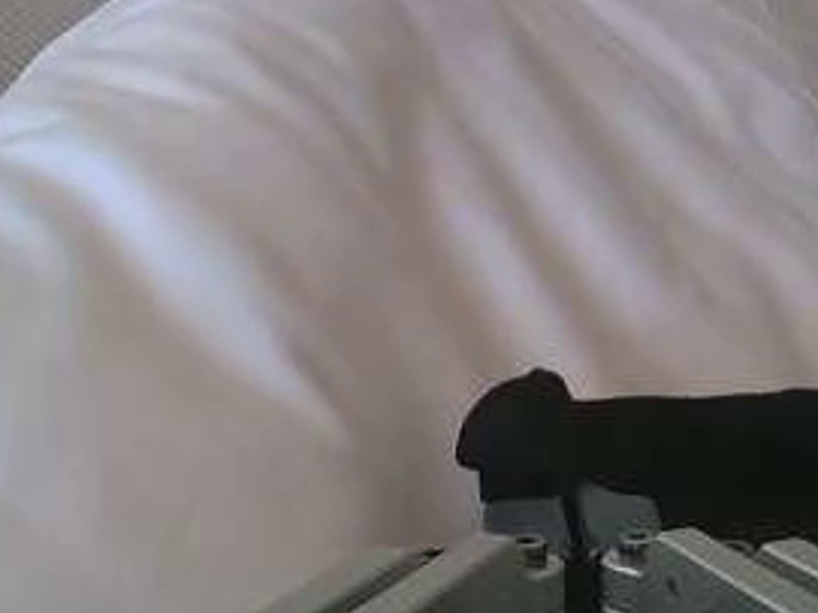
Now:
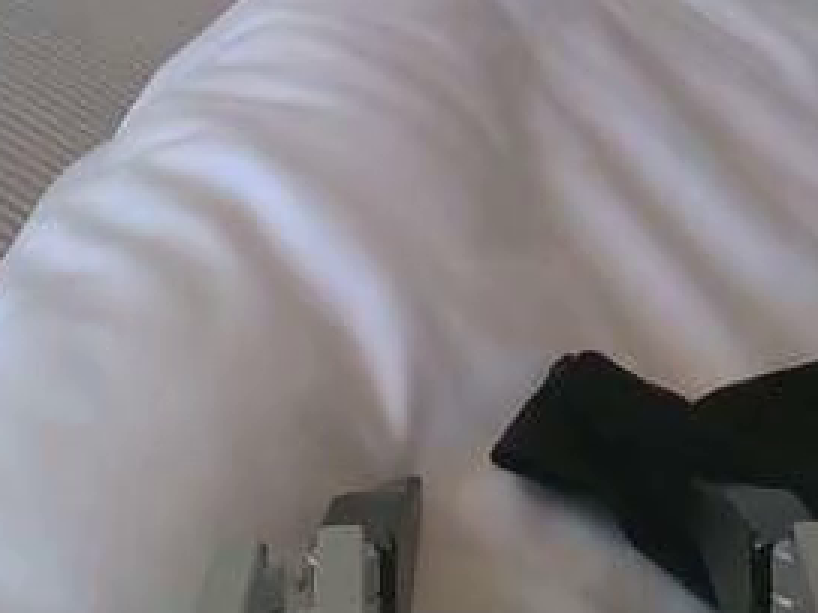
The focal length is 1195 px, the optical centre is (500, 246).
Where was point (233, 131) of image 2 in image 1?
[93, 124]
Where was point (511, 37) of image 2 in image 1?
[413, 45]
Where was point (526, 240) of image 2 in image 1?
[396, 264]
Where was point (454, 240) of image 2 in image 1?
[315, 260]
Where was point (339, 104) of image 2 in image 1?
[213, 103]
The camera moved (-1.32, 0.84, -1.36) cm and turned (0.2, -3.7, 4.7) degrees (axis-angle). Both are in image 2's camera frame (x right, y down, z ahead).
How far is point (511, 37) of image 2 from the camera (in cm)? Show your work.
In image 1: (413, 45)
Lens distortion: small
Without the rotation = (413, 45) rotated by (-0.2, 3.7, -4.7) degrees = (474, 55)
Shift in x = 474 - 511 = -37 px
Pixels from centre = 474 - 500 = -26 px
Depth = (focal length * move right - pixels from centre * move ahead) / shift = (1195 * (-1.32) - (-26) * (-1.36)) / (-37) = (-1577.4 - 35.36) / (-37) = -1612.76 / (-37) = 43.6 cm
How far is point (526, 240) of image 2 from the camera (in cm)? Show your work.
In image 1: (396, 264)
Lens distortion: small
Without the rotation = (396, 264) rotated by (-0.2, 3.7, -4.7) degrees = (475, 273)
Shift in x = 475 - 526 = -51 px
Pixels from centre = 475 - 500 = -25 px
Depth = (focal length * move right - pixels from centre * move ahead) / shift = (1195 * (-1.32) - (-25) * (-1.36)) / (-51) = (-1577.4 - 34) / (-51) = -1611.4 / (-51) = 31.6 cm
